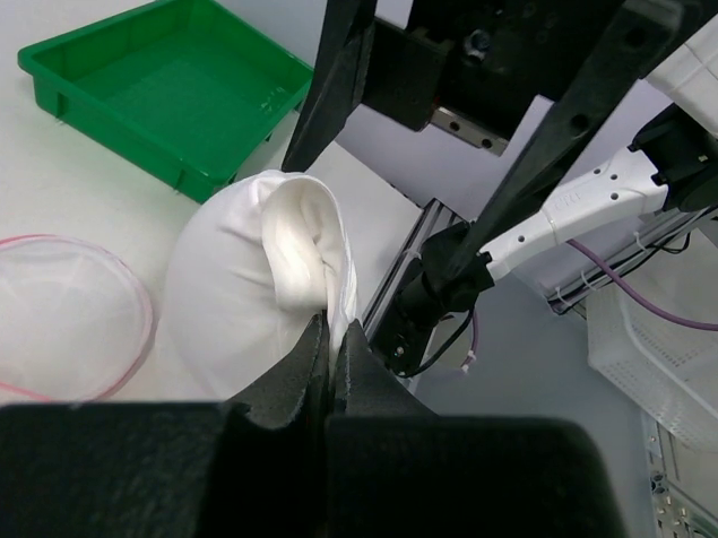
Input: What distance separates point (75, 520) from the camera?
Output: Estimated at 2.9 cm.
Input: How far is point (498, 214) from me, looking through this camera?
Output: Close to 18.6 cm.
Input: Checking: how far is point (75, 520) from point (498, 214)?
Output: It comes to 18.0 cm.
